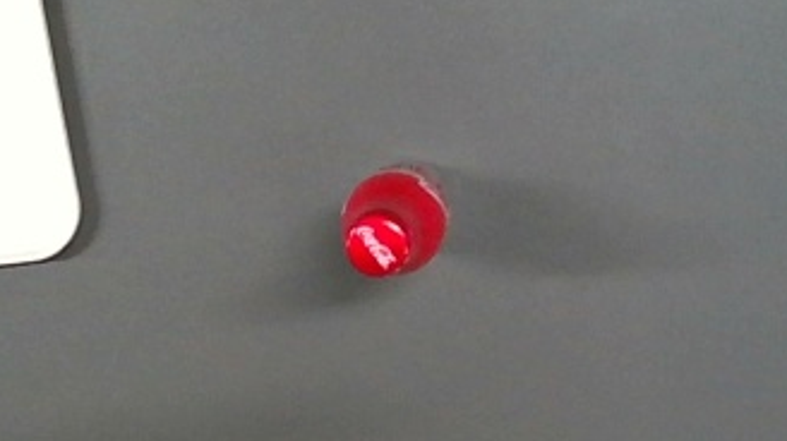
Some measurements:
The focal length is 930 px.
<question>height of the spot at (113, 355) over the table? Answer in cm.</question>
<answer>approximately 0 centimeters</answer>
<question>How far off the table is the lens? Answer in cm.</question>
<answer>approximately 57 centimeters</answer>
